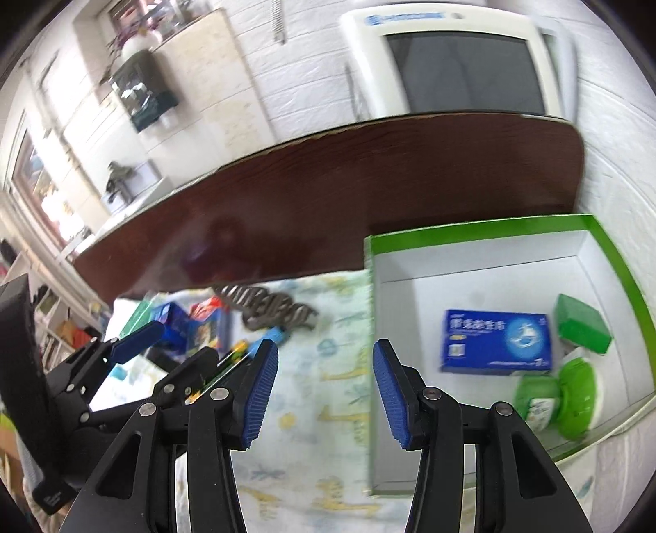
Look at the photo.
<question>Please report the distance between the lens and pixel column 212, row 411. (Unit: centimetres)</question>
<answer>approx. 6.3 cm</answer>
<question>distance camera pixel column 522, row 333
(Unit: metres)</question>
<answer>approx. 0.160 m</answer>
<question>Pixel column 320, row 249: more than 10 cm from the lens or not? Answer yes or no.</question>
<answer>yes</answer>
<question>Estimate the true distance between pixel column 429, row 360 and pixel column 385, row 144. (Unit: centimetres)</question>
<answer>approx. 17.7 cm</answer>
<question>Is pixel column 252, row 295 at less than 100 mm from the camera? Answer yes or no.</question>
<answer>no</answer>
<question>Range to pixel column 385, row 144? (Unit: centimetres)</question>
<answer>approx. 16.1 cm</answer>
